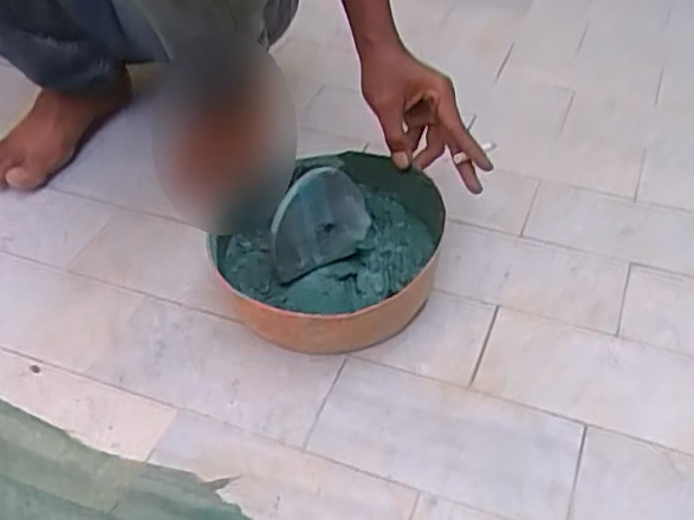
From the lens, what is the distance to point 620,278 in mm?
732

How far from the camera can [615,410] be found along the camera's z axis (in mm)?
620

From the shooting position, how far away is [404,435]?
1.965 ft

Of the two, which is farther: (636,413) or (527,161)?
(527,161)

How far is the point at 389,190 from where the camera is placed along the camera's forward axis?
0.789 metres

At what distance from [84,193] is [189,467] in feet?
1.342

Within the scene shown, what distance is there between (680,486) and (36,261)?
0.625 meters

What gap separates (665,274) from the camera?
730 mm

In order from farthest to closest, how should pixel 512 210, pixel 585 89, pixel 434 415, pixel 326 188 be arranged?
pixel 585 89, pixel 512 210, pixel 326 188, pixel 434 415

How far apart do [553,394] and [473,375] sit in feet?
0.228

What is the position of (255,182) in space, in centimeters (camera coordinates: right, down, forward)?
(-12.8, -10.9, 106.9)

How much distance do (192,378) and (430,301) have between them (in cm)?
22.5

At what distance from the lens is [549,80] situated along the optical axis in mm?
1044

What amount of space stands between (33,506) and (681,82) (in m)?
0.930

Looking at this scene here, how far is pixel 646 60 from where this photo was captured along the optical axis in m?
1.058

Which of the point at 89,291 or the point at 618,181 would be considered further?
the point at 618,181

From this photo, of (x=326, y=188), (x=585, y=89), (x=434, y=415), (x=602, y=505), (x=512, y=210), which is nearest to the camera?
(x=602, y=505)

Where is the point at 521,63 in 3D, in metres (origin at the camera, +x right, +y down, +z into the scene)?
(0.249, -0.279, 1.070)

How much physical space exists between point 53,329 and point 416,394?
34.2 cm

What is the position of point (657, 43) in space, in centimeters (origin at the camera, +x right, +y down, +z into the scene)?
(44.4, -31.0, 107.2)

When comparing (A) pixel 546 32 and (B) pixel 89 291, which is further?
(A) pixel 546 32

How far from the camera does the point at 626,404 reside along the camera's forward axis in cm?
62.2

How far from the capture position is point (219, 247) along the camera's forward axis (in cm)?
76.0
